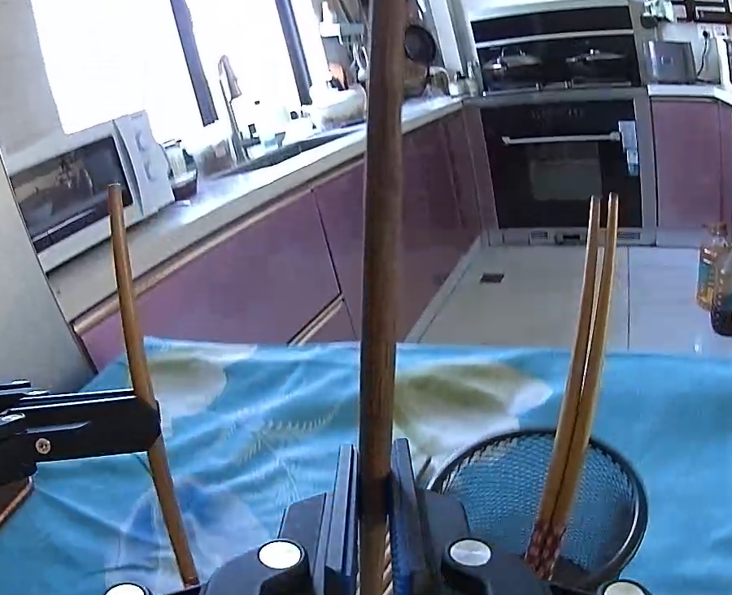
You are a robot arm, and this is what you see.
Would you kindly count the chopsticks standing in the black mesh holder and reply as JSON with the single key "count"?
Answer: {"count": 2}
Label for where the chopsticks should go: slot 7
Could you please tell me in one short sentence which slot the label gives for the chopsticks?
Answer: The chopsticks should go in slot 7.
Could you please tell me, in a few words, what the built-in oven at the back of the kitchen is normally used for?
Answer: Baking and roasting food
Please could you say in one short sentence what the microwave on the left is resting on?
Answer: The microwave is resting on the kitchen countertop.
Could you estimate how far the spot at pixel (334, 249) is from the camera (centimeters)?
Answer: 135.6cm from the camera.
